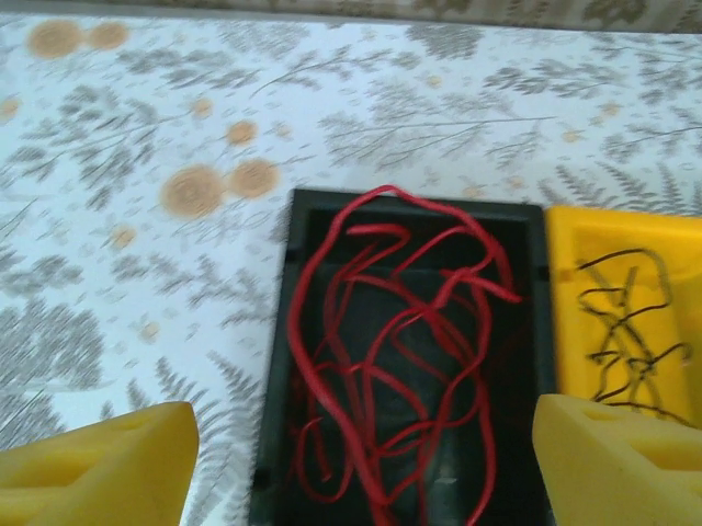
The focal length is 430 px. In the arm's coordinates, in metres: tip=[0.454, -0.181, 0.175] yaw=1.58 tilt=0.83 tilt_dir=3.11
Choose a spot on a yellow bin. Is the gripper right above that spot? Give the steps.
Yellow bin: at (625, 267)
Where the gripper would land: (349, 426)
Offset right in the image: about 0.143 m
Offset up in the image: about 0.075 m
Image right, in the arm's axes = (cos(yaw), sin(yaw)) = (cos(1.58), sin(1.58)) = (-0.009, 1.000)
Image up, in the arm's axes = (-sin(yaw), cos(yaw)) = (-1.000, -0.009)
Move = offset right * image right + offset up * image up = 0.143 * (-0.009, 1.000) + 0.075 * (-1.000, -0.009) = (-0.076, 0.142) m
New position = tip + move = (0.454, -0.181) + (-0.076, 0.142) = (0.378, -0.039) m
Distance to move = sqrt((-0.076)^2 + 0.142^2) = 0.161 m
Lined up (within 0.02 m)? 0.161 >= 0.02, so no
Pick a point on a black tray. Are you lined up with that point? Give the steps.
Black tray: at (522, 375)
Where the gripper would land: (349, 426)
Offset right in the image: about 0.076 m
Offset up in the image: about 0.019 m
Image right, in the arm's axes = (cos(yaw), sin(yaw)) = (cos(1.58), sin(1.58)) = (-0.009, 1.000)
Image up, in the arm's axes = (-sin(yaw), cos(yaw)) = (-1.000, -0.009)
Move = offset right * image right + offset up * image up = 0.076 * (-0.009, 1.000) + 0.019 * (-1.000, -0.009) = (-0.020, 0.076) m
New position = tip + move = (0.454, -0.181) + (-0.020, 0.076) = (0.434, -0.105) m
Distance to move = sqrt((-0.020)^2 + 0.076^2) = 0.079 m
Lined up (within 0.02 m)? 0.079 >= 0.02, so no
